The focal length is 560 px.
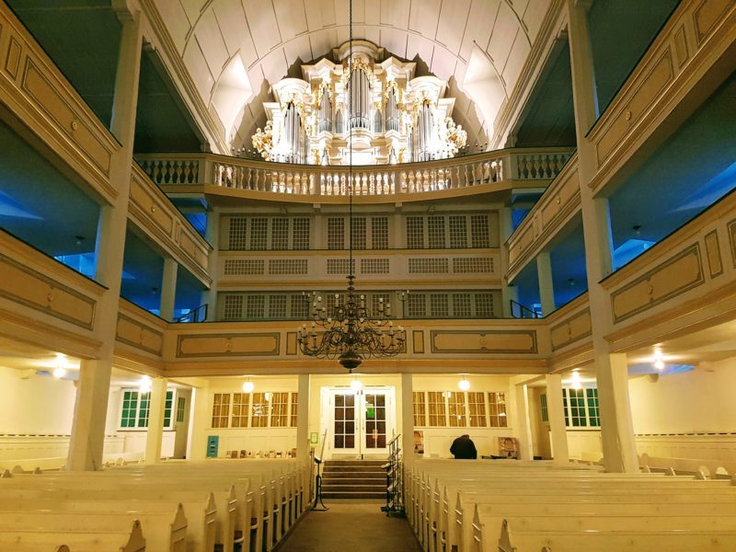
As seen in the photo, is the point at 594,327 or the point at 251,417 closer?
the point at 594,327

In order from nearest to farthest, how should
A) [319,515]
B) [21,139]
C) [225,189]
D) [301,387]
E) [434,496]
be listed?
[434,496], [21,139], [319,515], [301,387], [225,189]

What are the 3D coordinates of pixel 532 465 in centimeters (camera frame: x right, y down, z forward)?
(264, 306, 899)

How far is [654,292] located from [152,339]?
9.13m

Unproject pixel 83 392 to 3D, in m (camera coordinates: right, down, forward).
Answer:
(-4.39, 1.80, 8.62)

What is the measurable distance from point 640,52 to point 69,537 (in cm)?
1206

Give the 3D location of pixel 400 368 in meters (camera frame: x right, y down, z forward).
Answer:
(0.69, 1.96, 11.87)

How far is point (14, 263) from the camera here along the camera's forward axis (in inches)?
268

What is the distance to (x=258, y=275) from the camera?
1483cm

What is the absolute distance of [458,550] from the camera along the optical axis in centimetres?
480

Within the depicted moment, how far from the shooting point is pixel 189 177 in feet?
47.5

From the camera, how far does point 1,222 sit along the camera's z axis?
11070mm

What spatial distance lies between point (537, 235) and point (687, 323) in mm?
5674

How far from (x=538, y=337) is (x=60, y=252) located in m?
11.2

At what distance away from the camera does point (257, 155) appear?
17594 mm

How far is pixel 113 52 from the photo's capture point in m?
11.4

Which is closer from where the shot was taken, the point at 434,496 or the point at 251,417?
the point at 434,496

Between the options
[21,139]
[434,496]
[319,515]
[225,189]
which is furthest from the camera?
[225,189]

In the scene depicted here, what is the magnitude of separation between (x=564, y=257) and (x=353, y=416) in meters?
6.57

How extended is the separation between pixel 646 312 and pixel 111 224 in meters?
8.28

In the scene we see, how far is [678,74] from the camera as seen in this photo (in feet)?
21.4

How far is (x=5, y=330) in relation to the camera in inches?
262

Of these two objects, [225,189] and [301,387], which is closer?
[301,387]
